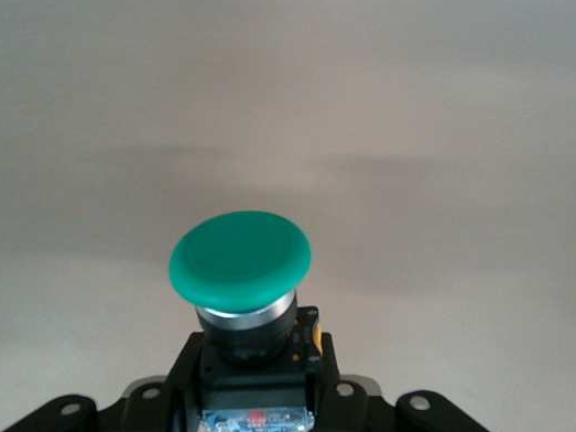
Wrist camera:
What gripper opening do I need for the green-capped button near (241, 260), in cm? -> Best guess: 3.9 centimetres.
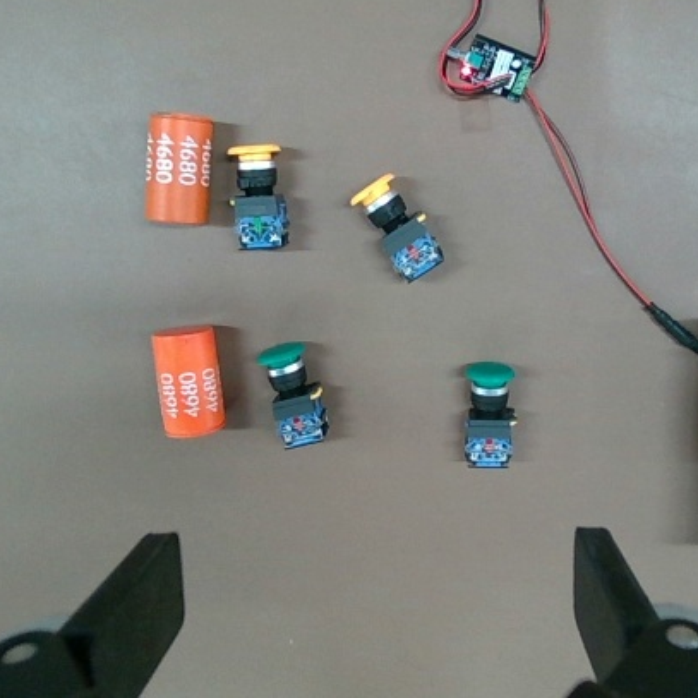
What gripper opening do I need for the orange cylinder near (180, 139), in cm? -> Best guess: 4.5 centimetres.
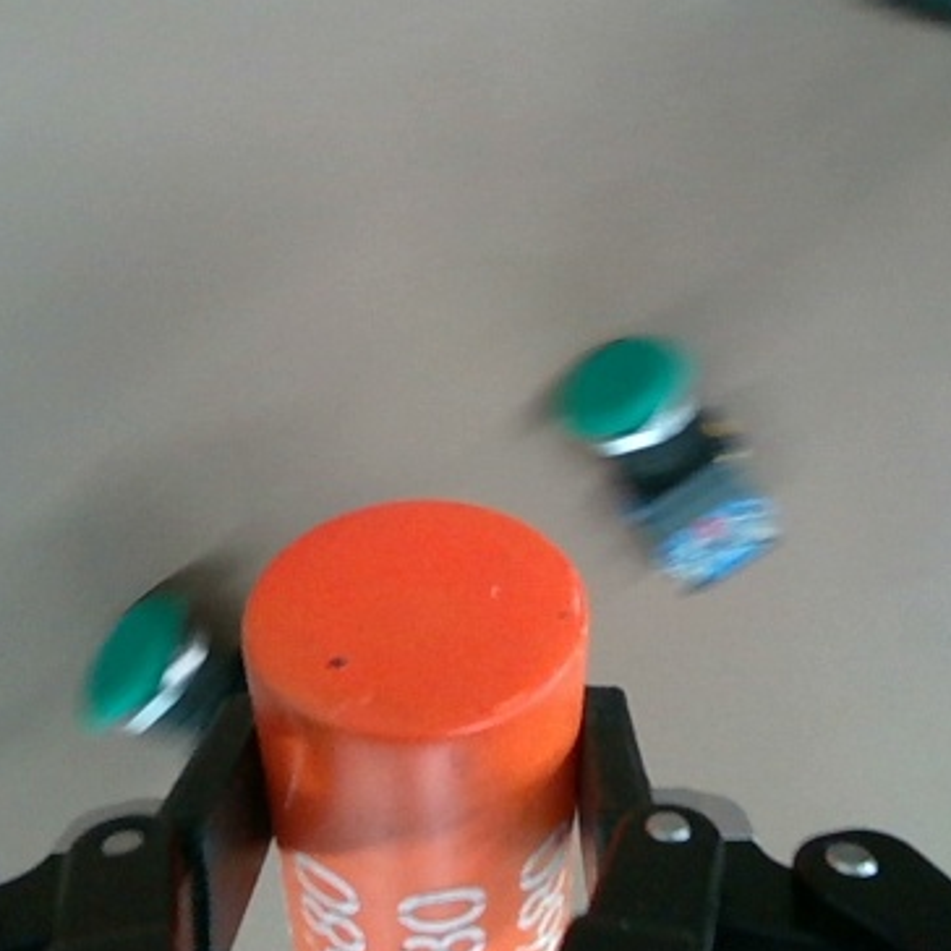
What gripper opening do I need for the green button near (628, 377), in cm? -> Best guess: 3.9 centimetres.
